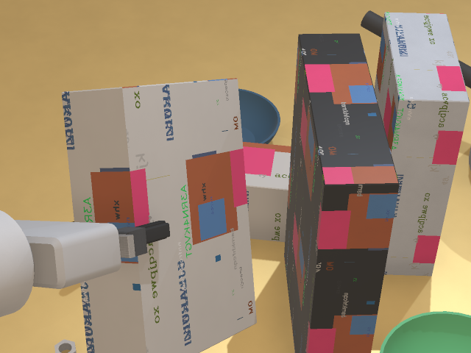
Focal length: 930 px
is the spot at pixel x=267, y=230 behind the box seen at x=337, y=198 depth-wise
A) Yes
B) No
A
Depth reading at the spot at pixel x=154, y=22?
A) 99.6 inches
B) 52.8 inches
B
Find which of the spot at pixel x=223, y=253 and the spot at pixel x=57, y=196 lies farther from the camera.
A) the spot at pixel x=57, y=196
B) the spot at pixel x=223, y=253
A
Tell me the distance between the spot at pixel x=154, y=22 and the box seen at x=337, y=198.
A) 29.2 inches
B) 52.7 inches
A
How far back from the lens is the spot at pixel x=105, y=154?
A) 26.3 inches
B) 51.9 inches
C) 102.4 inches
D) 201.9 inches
A
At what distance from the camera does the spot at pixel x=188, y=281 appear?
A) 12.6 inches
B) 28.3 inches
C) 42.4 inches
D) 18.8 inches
B
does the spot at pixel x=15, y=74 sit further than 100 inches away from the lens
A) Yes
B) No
B
